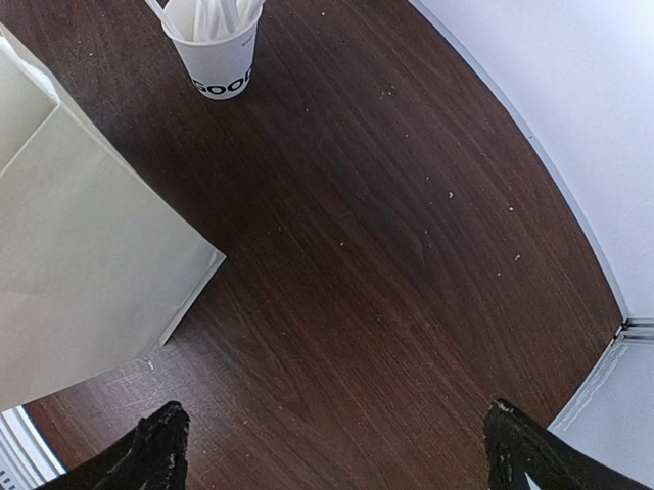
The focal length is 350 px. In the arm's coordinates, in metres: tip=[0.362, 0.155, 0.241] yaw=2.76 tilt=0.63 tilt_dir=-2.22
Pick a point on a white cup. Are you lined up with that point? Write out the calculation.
White cup: at (220, 63)
Spot straight below the gripper: (292, 347)
Gap right in the picture ≈ -0.072 m
Gap up in the picture ≈ 0.246 m
Picture right, in the arm's axes = (cos(yaw), sin(yaw)) = (cos(2.76), sin(2.76)) = (-0.928, 0.372)
Picture up, in the arm's axes = (-sin(yaw), cos(yaw)) = (-0.372, -0.928)
Move = gap right × picture right + gap up × picture up = -0.072 × (-0.928, 0.372) + 0.246 × (-0.372, -0.928) = (-0.025, -0.255) m
New position = tip + move = (0.362, 0.155) + (-0.025, -0.255) = (0.337, -0.100) m
Length of the move = √((-0.025)² + (-0.255)²) = 0.256 m
Lined up (within 0.02 m)? 0.256 ≥ 0.02, so no
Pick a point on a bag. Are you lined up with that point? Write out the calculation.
Bag: at (72, 235)
Spot straight below the gripper: (292, 347)
Gap right in the picture ≈ -0.081 m
Gap up in the picture ≈ 0.056 m
Picture right, in the arm's axes = (cos(yaw), sin(yaw)) = (cos(2.76), sin(2.76)) = (-0.928, 0.372)
Picture up, in the arm's axes = (-sin(yaw), cos(yaw)) = (-0.372, -0.928)
Move = gap right × picture right + gap up × picture up = -0.081 × (-0.928, 0.372) + 0.056 × (-0.372, -0.928) = (0.054, -0.082) m
New position = tip + move = (0.362, 0.155) + (0.054, -0.082) = (0.416, 0.073) m
Length of the move = √(0.054² + (-0.082)²) = 0.098 m
Lined up (within 0.02 m)? 0.098 ≥ 0.02, so no
